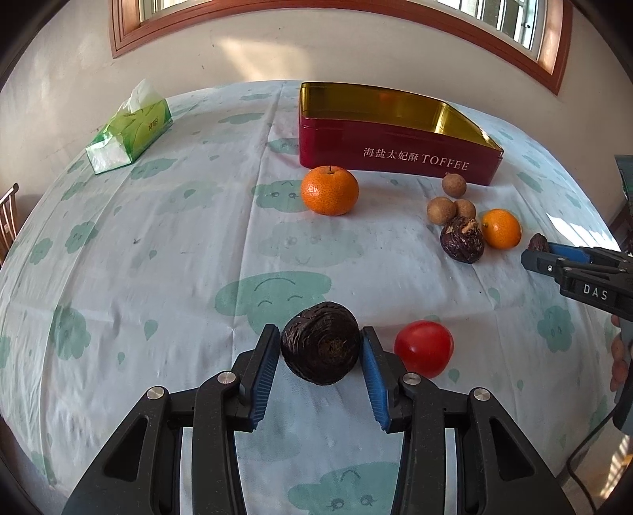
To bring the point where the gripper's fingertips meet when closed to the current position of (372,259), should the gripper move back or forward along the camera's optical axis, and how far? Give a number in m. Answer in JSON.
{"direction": "forward", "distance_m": 0.029}

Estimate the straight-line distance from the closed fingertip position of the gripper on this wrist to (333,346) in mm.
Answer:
30

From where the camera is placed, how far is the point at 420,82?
0.512 metres

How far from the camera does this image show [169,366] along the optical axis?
112 millimetres

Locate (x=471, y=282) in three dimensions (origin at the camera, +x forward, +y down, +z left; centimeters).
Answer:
(15.2, 1.0, -11.1)

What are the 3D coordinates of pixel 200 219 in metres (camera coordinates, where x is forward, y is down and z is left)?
(0.176, -0.039, 0.094)

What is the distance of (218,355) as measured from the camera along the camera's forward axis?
0.119 metres

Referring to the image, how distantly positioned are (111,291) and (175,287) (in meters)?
0.062

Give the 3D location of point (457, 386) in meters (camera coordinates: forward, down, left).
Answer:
(0.111, 0.067, -0.080)

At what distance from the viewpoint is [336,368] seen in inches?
3.96

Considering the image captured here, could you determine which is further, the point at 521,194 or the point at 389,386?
the point at 521,194

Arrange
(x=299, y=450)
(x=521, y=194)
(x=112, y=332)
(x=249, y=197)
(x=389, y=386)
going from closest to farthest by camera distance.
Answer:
1. (x=389, y=386)
2. (x=299, y=450)
3. (x=112, y=332)
4. (x=249, y=197)
5. (x=521, y=194)

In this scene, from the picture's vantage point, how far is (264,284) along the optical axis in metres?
0.146

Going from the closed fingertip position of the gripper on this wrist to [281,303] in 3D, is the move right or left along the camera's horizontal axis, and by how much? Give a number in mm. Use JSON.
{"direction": "left", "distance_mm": 21}

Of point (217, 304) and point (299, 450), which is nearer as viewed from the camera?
point (299, 450)

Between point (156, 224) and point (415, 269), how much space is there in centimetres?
20.8

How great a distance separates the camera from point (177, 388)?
4.14 inches

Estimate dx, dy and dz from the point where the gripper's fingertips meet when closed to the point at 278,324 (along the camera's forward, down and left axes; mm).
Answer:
(1, -3, 22)

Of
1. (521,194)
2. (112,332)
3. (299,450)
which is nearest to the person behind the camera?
(299,450)

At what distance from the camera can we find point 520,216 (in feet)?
0.667

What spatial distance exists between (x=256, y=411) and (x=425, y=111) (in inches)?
17.07

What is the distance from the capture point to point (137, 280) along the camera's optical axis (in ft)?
0.463

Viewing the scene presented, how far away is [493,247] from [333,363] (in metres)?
0.174

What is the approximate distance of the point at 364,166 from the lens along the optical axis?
8.56 inches

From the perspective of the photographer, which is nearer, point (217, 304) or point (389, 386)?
point (389, 386)

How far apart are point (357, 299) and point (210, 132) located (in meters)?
0.298

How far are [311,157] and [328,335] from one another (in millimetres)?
170
